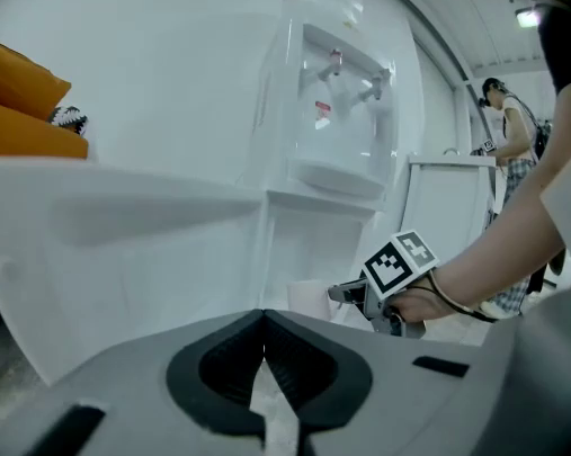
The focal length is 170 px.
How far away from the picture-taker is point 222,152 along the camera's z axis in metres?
0.543

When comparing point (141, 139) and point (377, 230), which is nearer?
point (141, 139)

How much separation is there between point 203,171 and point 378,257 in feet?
1.880

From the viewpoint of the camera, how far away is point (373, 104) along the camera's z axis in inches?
12.53

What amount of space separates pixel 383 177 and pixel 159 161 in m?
0.667

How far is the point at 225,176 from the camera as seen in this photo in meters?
0.567

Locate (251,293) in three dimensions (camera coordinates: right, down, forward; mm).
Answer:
(-64, 128, 313)

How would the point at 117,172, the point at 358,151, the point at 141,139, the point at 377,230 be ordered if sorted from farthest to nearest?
the point at 377,230, the point at 141,139, the point at 358,151, the point at 117,172

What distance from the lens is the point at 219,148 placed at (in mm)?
535

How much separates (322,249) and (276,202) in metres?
0.176

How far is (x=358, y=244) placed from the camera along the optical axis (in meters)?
0.420

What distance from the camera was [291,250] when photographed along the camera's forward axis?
36.2 centimetres

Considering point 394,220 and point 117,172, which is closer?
point 117,172

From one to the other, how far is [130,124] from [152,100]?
0.115 meters

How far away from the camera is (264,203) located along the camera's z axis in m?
0.265

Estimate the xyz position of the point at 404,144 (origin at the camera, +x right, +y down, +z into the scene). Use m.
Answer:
(0.753, -0.510, 0.908)

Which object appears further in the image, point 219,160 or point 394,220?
point 394,220

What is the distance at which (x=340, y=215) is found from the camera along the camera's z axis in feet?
1.190

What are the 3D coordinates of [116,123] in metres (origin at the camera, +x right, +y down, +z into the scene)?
(-0.572, -0.375, 0.363)

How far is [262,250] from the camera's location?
1.018 ft

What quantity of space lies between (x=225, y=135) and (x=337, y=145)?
0.415 meters

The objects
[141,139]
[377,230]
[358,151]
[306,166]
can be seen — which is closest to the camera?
[306,166]

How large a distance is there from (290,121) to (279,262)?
0.896ft
